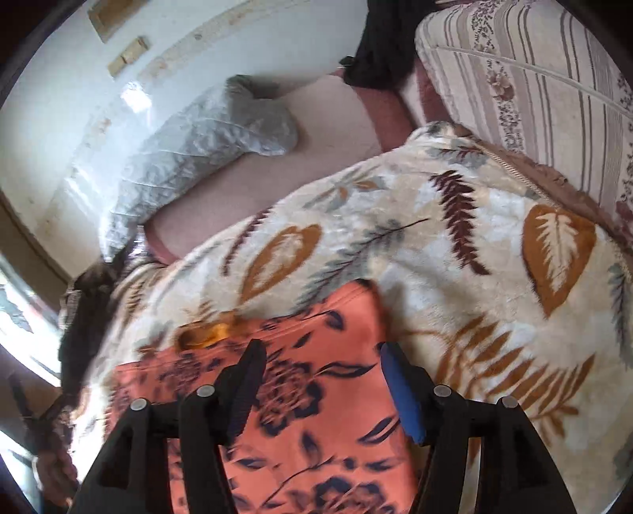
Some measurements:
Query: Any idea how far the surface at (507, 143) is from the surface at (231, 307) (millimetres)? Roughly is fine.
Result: about 566 mm
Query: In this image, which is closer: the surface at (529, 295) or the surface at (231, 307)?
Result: the surface at (529, 295)
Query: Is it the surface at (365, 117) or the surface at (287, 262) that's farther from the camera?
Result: the surface at (365, 117)
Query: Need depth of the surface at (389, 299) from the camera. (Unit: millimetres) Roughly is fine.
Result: about 229 mm
